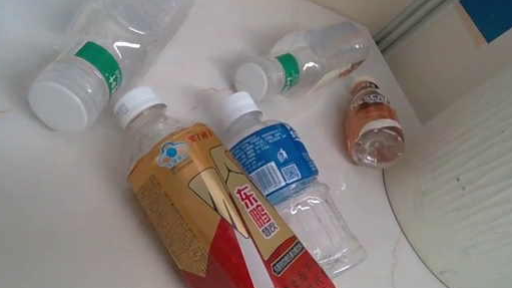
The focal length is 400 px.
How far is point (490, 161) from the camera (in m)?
0.373
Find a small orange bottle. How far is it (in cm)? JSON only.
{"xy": [372, 130], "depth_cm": 41.7}
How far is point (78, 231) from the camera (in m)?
0.232
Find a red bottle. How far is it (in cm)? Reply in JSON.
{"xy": [228, 251], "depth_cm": 21.5}
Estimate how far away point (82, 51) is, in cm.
23.7
